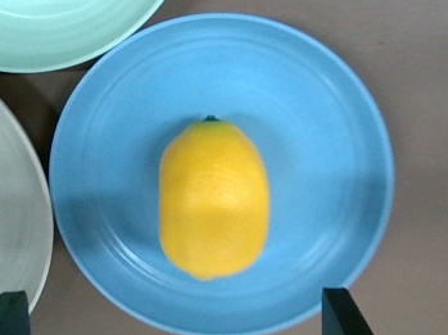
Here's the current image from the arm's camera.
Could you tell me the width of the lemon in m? About 0.058 m, judging by the image.
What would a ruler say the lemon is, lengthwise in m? Around 0.084 m long.
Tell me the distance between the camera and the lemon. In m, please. It's roughly 0.255 m from the lens.
